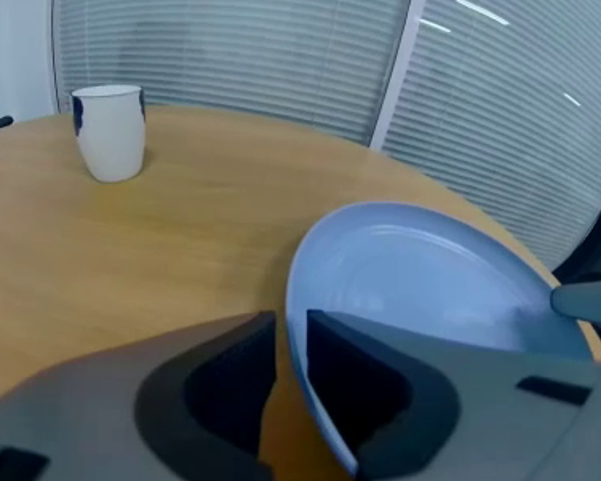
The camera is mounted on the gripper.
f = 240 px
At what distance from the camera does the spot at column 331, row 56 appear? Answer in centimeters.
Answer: 46.3
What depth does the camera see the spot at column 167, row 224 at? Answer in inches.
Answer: 7.7
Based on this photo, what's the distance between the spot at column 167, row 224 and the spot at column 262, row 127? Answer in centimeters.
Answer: 34.3
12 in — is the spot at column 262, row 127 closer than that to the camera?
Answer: No
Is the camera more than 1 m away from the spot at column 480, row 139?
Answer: No
